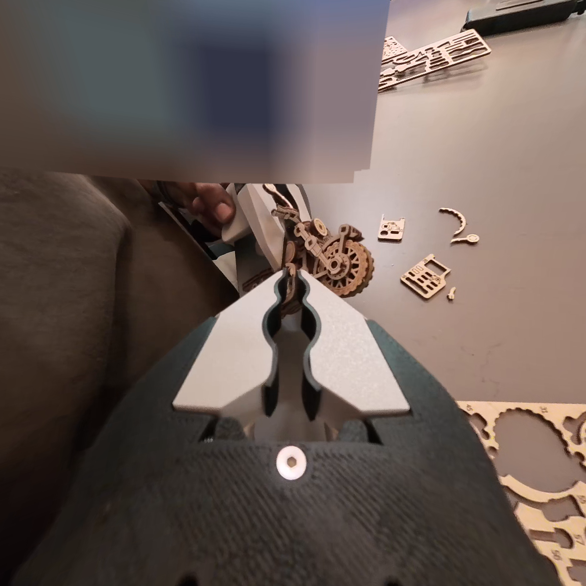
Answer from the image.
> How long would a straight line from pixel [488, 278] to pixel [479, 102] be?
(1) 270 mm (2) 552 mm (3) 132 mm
(1)
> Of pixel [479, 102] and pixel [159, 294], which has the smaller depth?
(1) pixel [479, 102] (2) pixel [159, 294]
(2)
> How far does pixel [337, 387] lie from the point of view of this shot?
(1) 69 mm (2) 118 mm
(1)
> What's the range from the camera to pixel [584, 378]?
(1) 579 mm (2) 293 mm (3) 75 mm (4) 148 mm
(4)
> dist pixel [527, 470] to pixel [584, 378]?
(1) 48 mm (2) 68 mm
(2)
